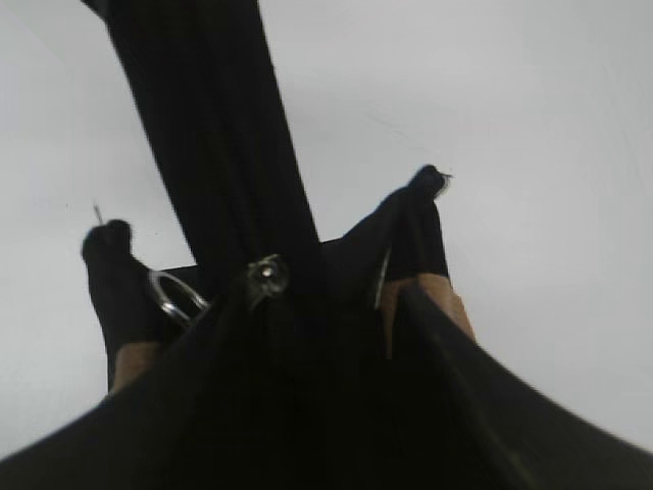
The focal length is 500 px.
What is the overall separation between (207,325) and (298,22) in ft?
1.188

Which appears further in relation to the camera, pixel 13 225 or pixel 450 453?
pixel 13 225

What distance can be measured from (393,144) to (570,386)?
0.222m

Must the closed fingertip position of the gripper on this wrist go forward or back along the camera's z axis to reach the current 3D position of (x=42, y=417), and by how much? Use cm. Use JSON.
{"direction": "forward", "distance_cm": 16.3}

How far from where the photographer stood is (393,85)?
413 millimetres

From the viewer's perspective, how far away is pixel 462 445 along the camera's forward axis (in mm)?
73

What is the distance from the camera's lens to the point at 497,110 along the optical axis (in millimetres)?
430

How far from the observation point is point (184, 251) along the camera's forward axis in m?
0.330

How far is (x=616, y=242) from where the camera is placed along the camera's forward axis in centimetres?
41.7

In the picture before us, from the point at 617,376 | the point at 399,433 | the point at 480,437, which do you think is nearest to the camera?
the point at 480,437

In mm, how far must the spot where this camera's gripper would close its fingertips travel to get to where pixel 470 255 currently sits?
283

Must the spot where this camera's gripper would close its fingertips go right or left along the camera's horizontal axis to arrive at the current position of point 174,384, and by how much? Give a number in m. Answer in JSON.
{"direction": "left", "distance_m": 0.023}

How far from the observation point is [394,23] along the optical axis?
1.418 feet

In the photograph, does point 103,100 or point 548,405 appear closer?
point 548,405

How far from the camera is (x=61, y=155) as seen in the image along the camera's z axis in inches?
13.11

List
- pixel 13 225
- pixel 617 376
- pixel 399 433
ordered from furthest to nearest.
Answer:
pixel 617 376 > pixel 13 225 > pixel 399 433

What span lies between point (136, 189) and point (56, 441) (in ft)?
0.961

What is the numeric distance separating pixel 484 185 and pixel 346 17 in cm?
18.0

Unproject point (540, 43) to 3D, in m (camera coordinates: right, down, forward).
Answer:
(0.195, -0.169, 0.466)

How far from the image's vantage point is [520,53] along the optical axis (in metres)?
0.456

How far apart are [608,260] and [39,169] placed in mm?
427

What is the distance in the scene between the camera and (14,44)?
0.349 metres

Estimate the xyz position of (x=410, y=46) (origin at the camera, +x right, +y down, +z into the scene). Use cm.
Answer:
(7.0, -15.4, 42.9)

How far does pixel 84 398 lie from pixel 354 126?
0.261 meters

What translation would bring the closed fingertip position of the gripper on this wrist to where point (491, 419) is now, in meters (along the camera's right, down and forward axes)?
(0.024, 0.001, -0.052)

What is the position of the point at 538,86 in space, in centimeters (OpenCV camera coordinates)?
(18.6, -12.5, 44.8)

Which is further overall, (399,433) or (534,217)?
(534,217)
